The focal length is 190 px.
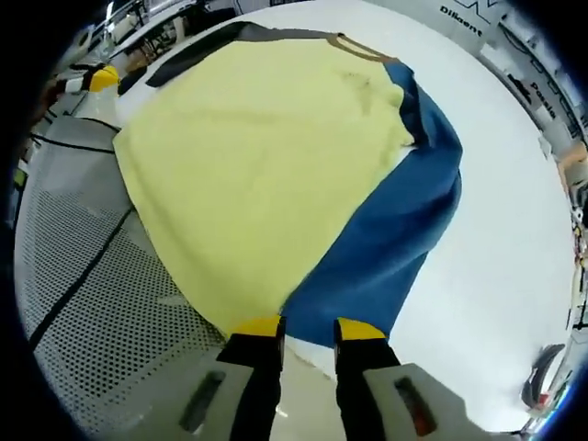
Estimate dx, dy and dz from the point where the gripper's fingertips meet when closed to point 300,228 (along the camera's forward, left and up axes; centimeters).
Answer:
(1.7, 1.5, 5.7)

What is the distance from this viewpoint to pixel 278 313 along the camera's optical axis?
13.3cm

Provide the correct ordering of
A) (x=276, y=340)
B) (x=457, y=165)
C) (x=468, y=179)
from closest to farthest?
1. (x=276, y=340)
2. (x=457, y=165)
3. (x=468, y=179)

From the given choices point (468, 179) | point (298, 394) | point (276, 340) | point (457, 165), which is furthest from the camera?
point (468, 179)

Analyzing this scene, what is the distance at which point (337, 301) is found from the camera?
131mm

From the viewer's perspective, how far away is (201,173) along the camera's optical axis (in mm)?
155

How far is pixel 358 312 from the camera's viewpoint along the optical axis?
0.435 feet

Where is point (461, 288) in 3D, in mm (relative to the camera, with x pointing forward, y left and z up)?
(139, -153, -58)

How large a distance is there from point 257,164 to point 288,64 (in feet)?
0.574

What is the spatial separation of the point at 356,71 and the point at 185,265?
0.300 meters

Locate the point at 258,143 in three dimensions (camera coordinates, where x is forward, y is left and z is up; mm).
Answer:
(161, 43, 79)

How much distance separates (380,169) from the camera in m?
0.157

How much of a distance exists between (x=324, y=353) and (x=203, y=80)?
1.173 feet

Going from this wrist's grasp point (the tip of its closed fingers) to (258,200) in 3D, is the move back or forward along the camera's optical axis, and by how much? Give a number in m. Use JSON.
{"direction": "forward", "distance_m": 0.022}

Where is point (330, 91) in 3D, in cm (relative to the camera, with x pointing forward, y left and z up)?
(17.9, -2.8, 15.9)

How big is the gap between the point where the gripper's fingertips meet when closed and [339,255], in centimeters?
4.1

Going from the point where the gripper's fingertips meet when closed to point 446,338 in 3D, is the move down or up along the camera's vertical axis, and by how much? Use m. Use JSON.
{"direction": "down", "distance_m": 0.050}

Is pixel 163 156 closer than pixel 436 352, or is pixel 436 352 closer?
pixel 436 352

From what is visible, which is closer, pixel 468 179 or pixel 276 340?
pixel 276 340

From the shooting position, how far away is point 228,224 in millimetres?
145

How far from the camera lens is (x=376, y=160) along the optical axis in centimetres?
15.9

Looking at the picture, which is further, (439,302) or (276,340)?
(439,302)

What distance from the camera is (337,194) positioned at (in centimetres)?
15.1

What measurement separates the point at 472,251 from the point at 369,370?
0.178 m

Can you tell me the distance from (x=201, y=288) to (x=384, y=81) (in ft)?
0.941

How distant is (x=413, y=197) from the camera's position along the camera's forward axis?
0.144m

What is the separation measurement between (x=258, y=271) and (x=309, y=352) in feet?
0.242
